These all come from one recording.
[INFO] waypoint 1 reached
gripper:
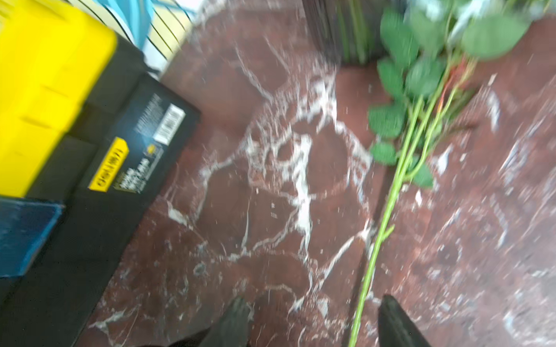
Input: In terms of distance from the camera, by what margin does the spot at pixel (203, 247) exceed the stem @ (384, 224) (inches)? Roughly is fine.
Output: Approximately 4 inches.
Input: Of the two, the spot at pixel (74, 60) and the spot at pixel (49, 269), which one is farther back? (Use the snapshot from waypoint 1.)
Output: The spot at pixel (49, 269).
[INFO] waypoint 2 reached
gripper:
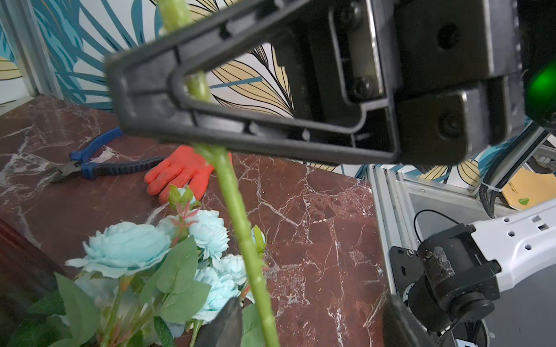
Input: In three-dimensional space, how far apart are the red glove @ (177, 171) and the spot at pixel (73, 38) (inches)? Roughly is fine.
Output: Approximately 13 inches.
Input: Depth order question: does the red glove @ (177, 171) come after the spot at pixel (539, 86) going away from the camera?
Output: Yes.
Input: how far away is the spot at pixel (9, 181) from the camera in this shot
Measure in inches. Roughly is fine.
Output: Approximately 17 inches.
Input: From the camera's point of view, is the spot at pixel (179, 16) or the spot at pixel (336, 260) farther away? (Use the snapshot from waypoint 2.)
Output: The spot at pixel (336, 260).
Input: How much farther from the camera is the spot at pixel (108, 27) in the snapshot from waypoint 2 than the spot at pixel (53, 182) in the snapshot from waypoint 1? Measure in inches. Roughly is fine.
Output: 11 inches.
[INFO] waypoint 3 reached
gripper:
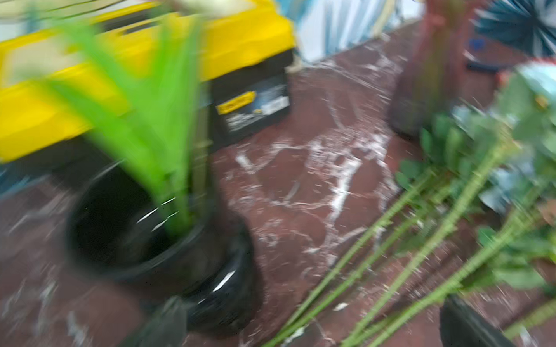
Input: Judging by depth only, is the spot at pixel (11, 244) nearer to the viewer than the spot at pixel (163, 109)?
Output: No.
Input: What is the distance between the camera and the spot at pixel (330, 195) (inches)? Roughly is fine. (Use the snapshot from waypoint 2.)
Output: Approximately 21 inches.
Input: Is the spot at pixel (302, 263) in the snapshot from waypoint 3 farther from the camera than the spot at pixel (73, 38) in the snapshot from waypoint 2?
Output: No.
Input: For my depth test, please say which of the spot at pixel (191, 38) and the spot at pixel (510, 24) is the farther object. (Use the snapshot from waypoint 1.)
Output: The spot at pixel (191, 38).
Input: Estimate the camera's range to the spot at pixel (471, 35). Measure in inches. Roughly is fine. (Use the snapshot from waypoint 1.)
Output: Approximately 7 inches.
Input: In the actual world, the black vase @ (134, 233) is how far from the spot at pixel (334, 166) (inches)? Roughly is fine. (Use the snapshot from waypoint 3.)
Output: Approximately 11 inches.
